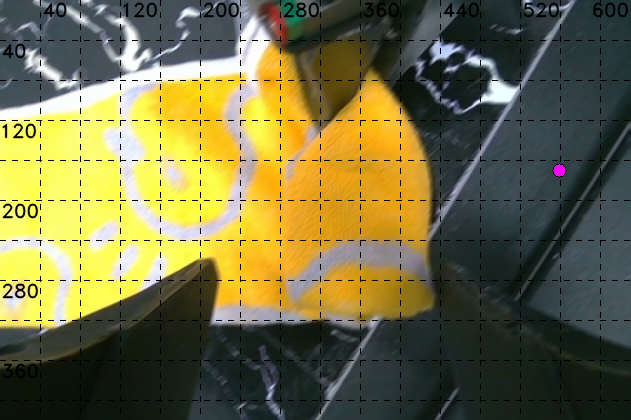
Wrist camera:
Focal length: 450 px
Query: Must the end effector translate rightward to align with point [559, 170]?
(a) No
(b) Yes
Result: (b) Yes
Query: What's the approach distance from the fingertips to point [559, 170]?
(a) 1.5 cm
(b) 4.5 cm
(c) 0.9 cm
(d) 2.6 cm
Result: (b) 4.5 cm
